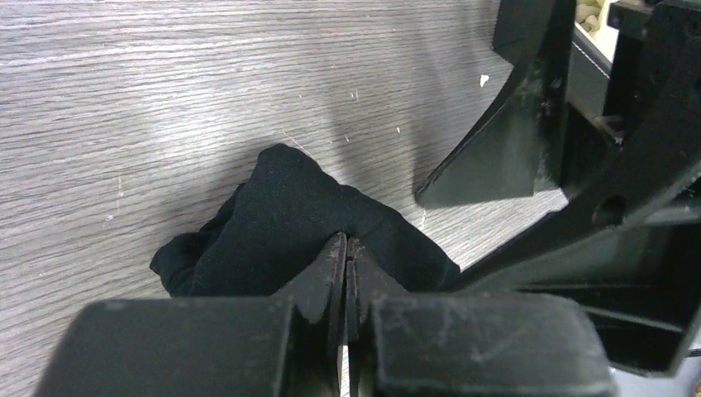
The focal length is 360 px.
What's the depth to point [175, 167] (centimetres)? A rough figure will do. Close to 14 cm.
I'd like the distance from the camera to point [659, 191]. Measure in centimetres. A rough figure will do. Roughly 8 cm from the viewpoint.
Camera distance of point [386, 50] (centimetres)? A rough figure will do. That's 19 cm.
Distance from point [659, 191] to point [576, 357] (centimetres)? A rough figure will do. About 7 cm.
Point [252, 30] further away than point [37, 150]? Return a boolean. True
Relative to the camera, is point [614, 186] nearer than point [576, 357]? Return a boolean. False
